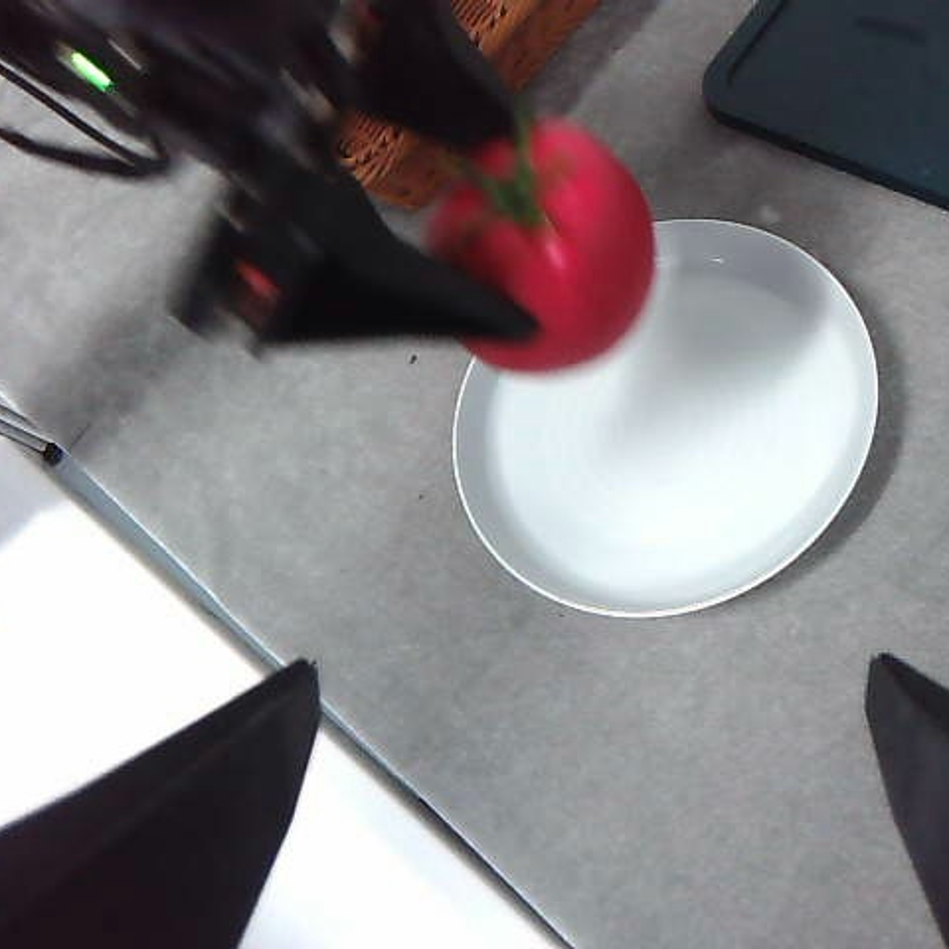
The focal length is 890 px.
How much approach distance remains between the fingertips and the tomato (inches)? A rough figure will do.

Around 6 inches to go.

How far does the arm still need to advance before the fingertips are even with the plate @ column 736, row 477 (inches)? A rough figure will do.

9 inches or so.

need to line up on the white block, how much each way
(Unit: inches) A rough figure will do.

The offset is 9 inches to the left and 8 inches down.

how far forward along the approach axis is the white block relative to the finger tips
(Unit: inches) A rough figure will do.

10 inches in the pointing direction.

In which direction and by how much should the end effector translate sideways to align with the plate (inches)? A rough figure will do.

Something like 2 inches to the right.

